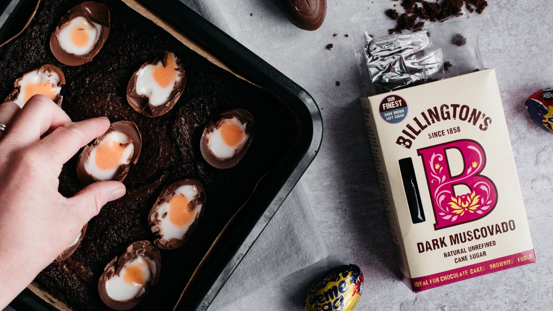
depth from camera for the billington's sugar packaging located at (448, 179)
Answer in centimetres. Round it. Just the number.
38
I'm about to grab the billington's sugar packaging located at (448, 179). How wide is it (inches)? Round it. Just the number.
4
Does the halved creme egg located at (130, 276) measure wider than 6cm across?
No.
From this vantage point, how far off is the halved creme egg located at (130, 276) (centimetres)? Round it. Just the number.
35
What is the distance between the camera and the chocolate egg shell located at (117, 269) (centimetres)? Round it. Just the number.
35
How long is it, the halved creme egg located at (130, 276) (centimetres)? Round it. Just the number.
5
